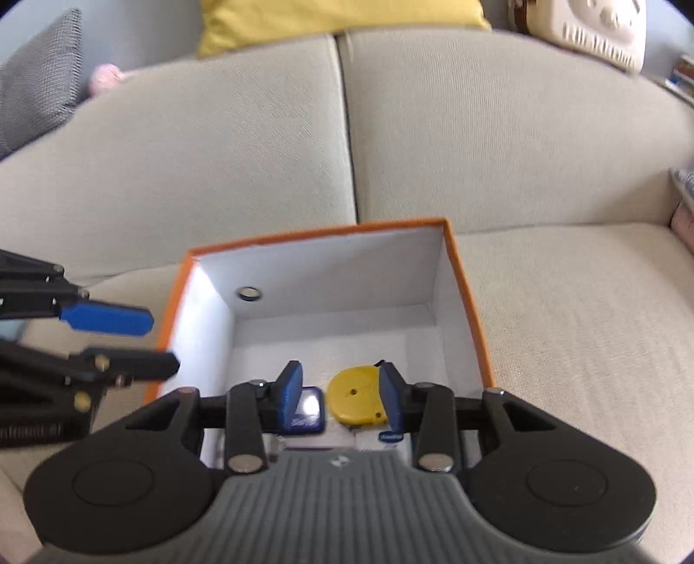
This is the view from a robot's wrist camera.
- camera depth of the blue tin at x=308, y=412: 10.1 inches.
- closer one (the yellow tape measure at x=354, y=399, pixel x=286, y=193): The yellow tape measure at x=354, y=399.
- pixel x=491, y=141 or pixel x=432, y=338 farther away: Pixel x=491, y=141.
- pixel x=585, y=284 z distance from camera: 12.8 inches.
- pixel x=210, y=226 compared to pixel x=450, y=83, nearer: Pixel x=450, y=83.
